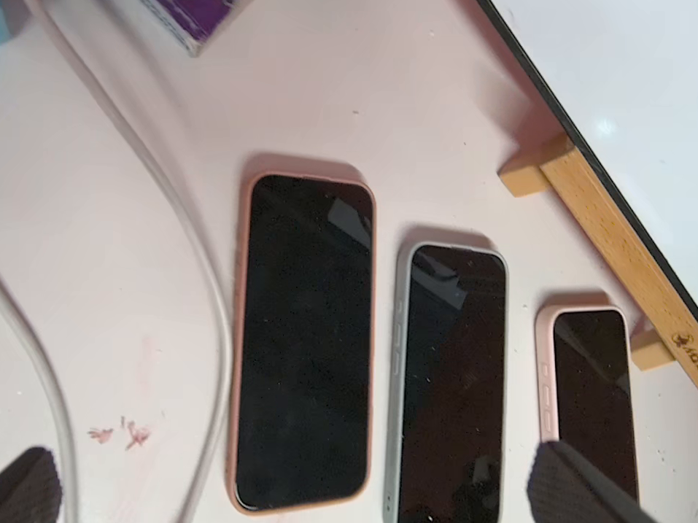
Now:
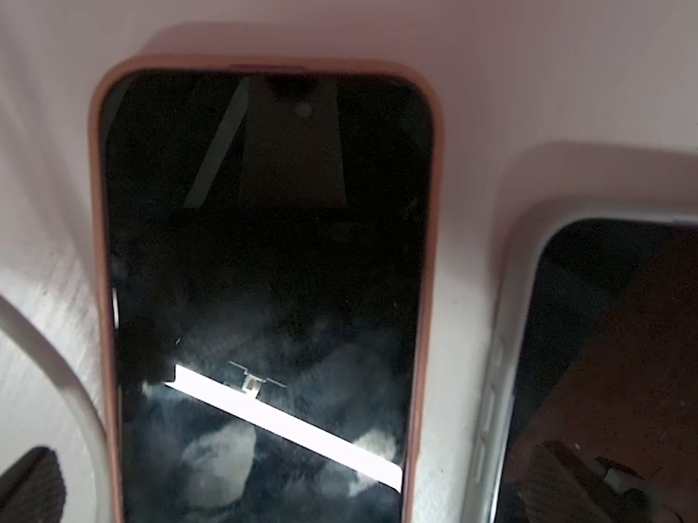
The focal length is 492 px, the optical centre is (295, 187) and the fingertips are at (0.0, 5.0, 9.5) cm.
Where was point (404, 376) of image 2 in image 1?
[367, 318]
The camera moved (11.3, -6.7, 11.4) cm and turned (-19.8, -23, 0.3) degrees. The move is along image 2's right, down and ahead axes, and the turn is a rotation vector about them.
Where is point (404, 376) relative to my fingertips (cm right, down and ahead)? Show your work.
Match in image 1: (367, 318)
Lens distortion: small
Without the rotation = (367, 318) rotated by (19.8, 23, -0.3) degrees = (590, 148)
Disparity in y = 148 - 376 = -228 px
Pixels from centre = 148 - 187 = -39 px
Depth = (focal length * move down - pixels from centre * move ahead) / disparity = (492 * (-6.7) - (-39) * 11.4) / (-228) = (-3296.4 - (-444.6)) / (-228) = -2851.8 / (-228) = 12.5 cm
Right of the camera ~ 2.8 cm
Down from the camera ~ 4.5 cm
Offset = (right, down, depth) - fingertips = (2.8, 4.5, 12.5) - (0.0, 5.0, 9.5) = (2.8, -0.5, 3.0) cm
Would closing now pinch that exact spot? no
